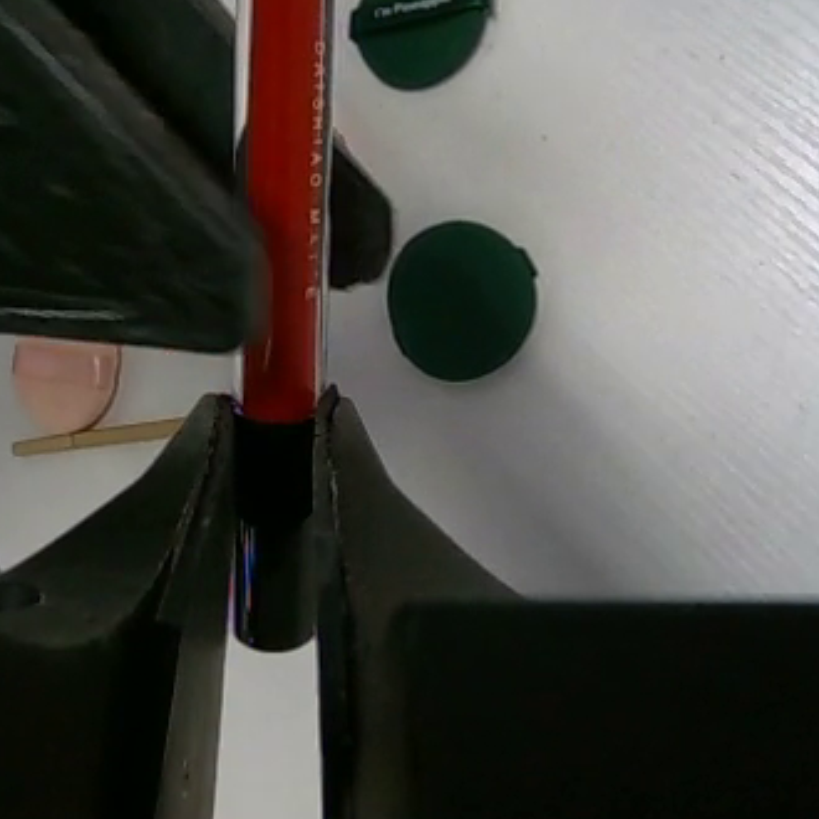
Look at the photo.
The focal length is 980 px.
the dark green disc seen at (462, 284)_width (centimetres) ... 5.2
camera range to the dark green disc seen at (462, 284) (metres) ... 0.322
